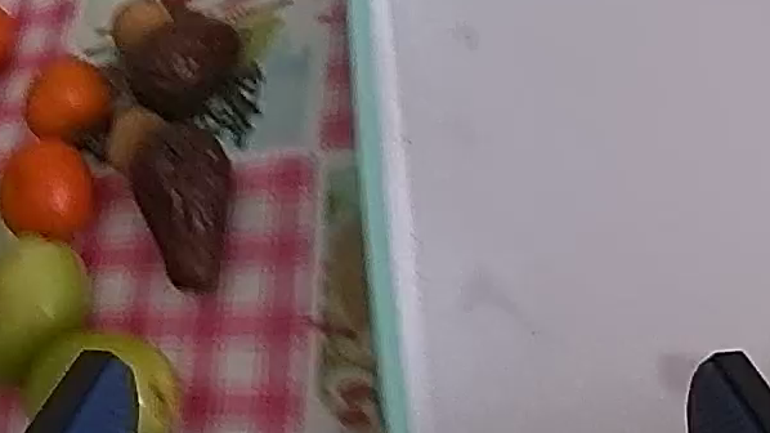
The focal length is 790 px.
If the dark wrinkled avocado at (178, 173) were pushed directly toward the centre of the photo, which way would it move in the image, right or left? right
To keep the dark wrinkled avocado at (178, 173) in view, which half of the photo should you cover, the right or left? right
